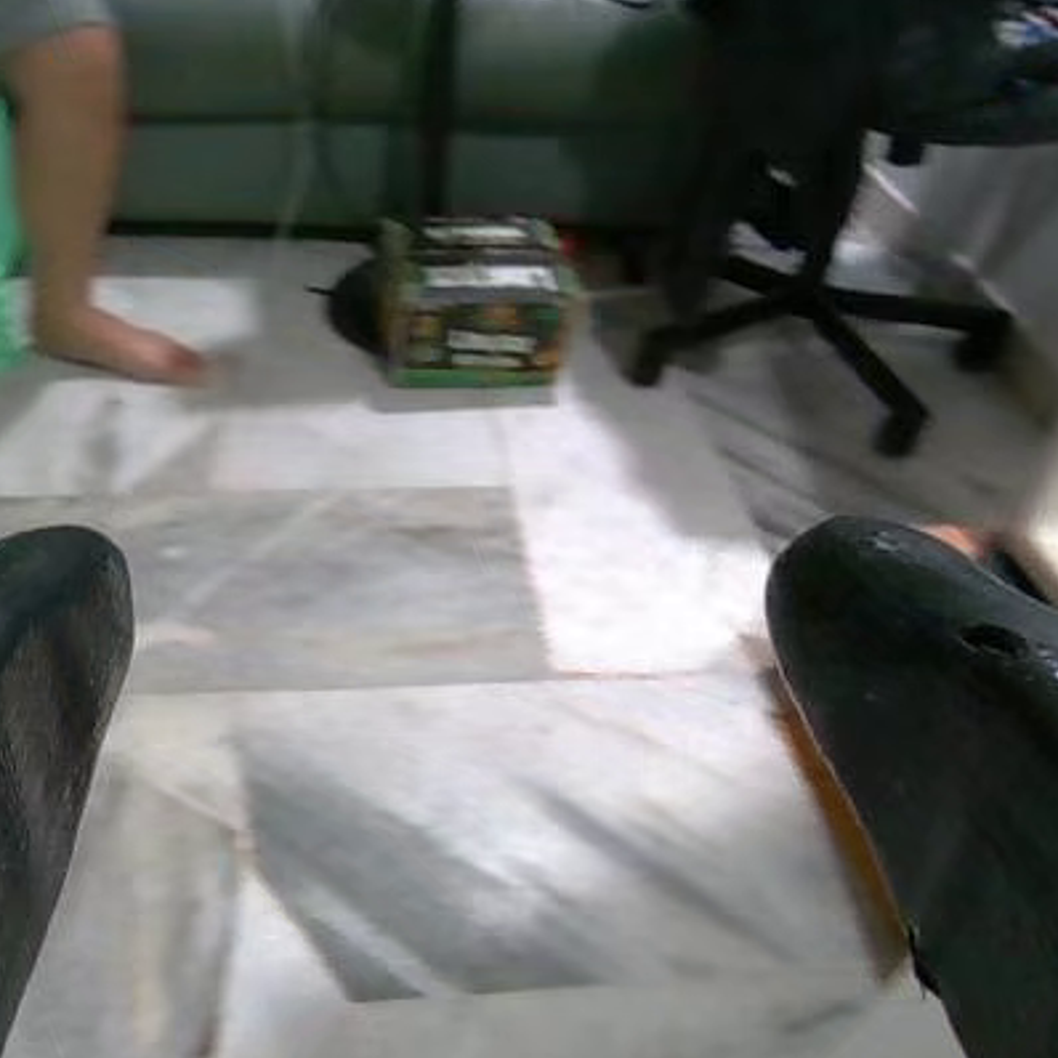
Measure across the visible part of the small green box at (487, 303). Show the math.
Real size ≈ 24.2 cm
Endpoints: (384, 303), (580, 303)
Size in the image = 580 - 384 = 196 px
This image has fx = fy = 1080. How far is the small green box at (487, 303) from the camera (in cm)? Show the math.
Distance = focal length · real size / size in the image = 1080 · 24.2 / 196 = 133.3 cm
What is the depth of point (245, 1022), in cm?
79.0
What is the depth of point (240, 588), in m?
1.108
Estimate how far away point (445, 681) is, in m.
1.031
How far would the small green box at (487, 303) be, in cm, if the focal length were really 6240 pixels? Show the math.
Distance = focal length · real size / size in the image = 6240 · 24.2 / 196 = 770.4 cm
